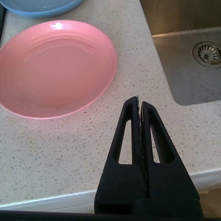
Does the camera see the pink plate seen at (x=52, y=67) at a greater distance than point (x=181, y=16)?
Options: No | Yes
No
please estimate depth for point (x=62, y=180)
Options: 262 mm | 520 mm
262 mm
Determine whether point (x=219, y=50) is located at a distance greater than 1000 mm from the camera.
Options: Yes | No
No
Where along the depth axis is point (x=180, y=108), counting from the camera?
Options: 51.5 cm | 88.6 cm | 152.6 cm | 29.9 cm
29.9 cm
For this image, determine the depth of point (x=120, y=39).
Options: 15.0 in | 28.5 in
15.0 in
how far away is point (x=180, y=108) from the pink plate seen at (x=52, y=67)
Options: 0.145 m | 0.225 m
0.225 m
